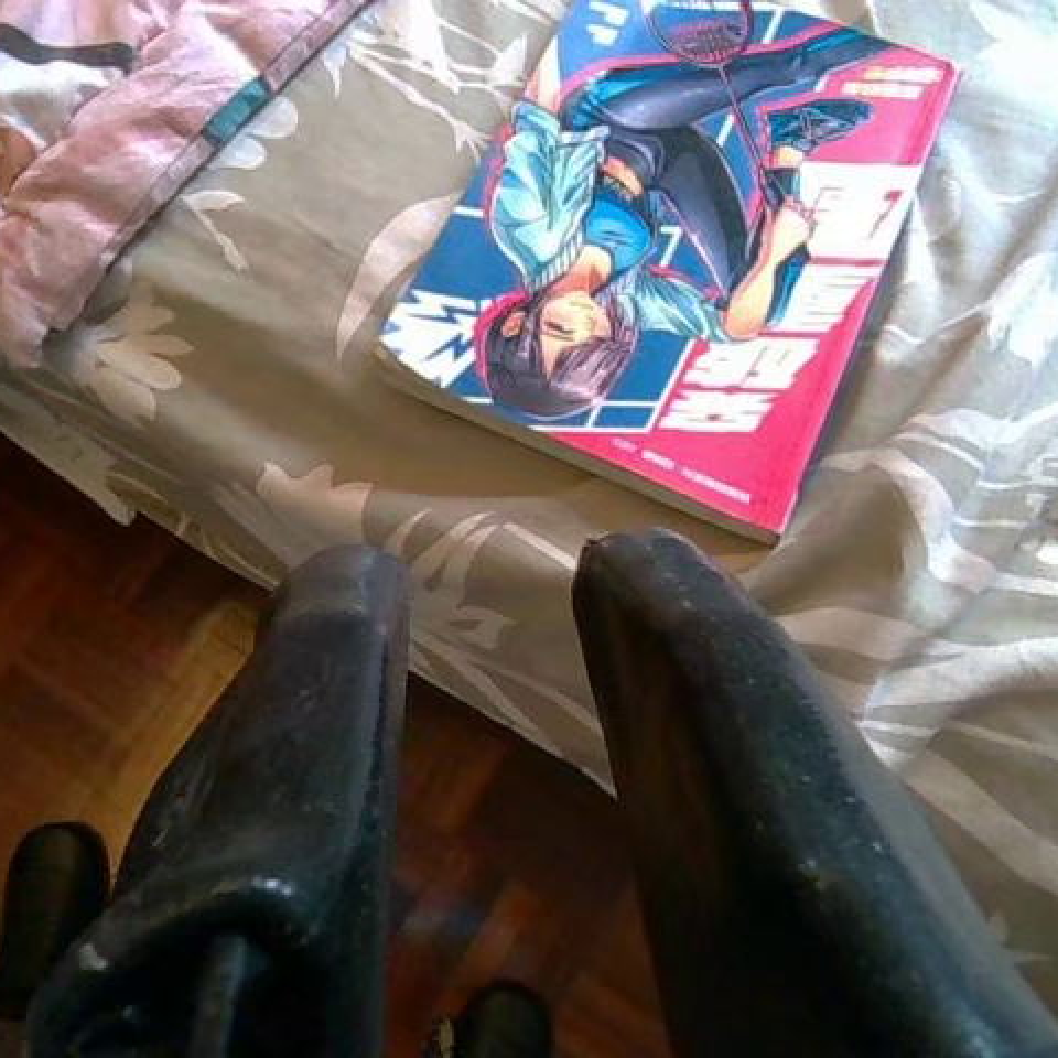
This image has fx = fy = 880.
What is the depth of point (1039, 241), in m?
0.321
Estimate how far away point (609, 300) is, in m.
0.306
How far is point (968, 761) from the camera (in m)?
0.294
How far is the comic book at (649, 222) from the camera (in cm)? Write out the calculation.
Real span: about 14.5 cm
Endpoints: (486, 159), (866, 306)
Span in pixels = sqrt((866 - 486)^2 + (306 - 159)^2) = 407 px
Depth = focal length * real span / span in pixels = 880 * 14.5 / 407 = 31.4 cm
